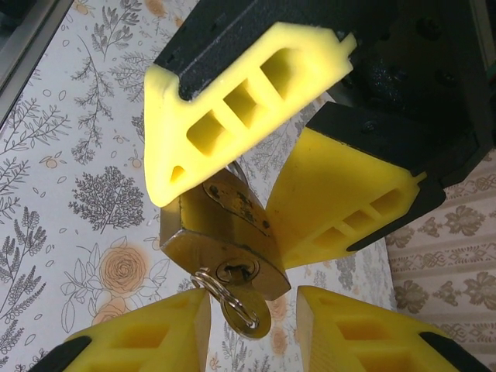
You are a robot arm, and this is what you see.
Question: In the gripper's own frame, what's the up/down move from the current aim to the brass padlock (centimetres)?
Answer: 2.6 up

Question: how much do we shift the wrist sideways to center the fingers on the brass padlock
Measure in centimetres.
Answer: 1.0 to the left

